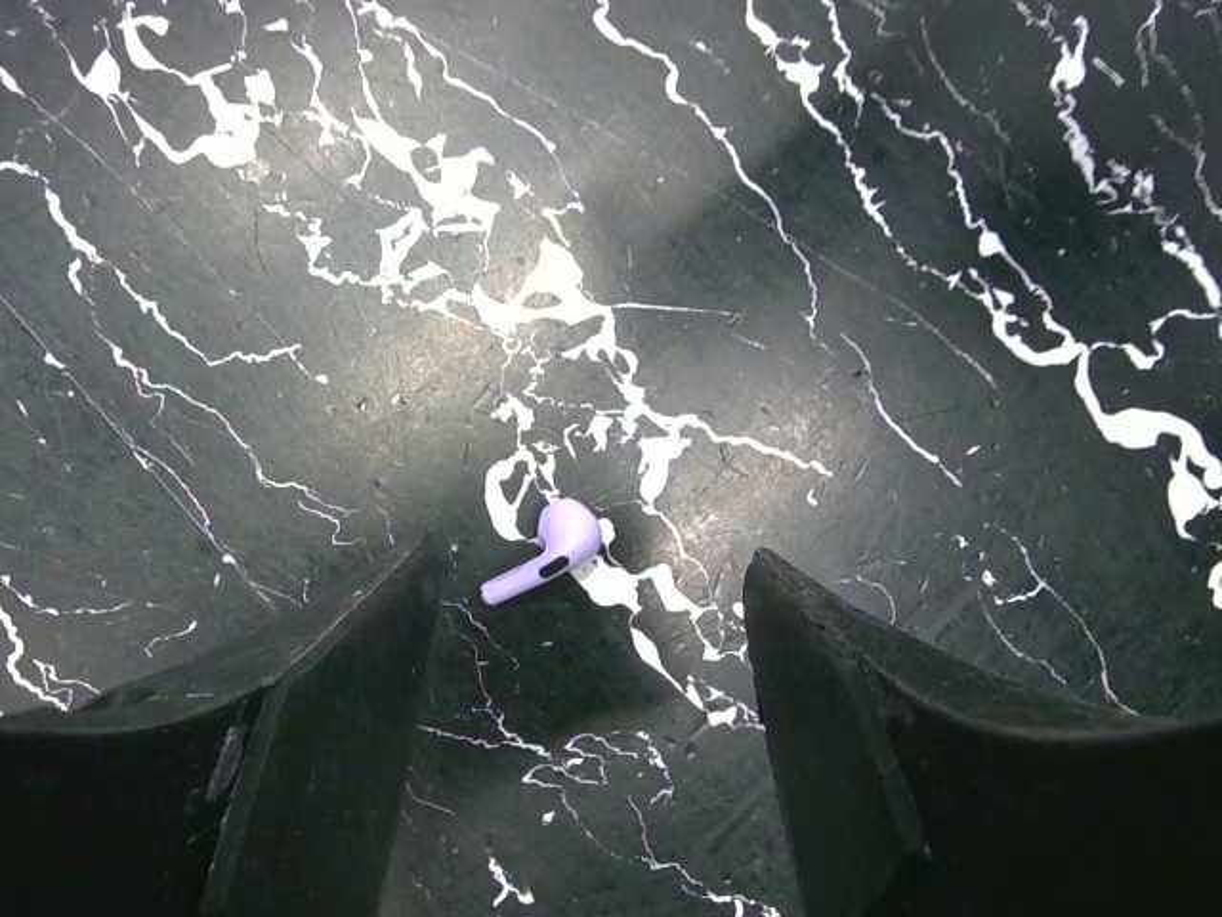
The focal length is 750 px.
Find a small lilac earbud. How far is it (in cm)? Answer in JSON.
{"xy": [569, 533], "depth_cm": 17.7}
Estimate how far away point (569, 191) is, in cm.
18.7
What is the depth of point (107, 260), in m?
0.170
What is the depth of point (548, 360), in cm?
18.7
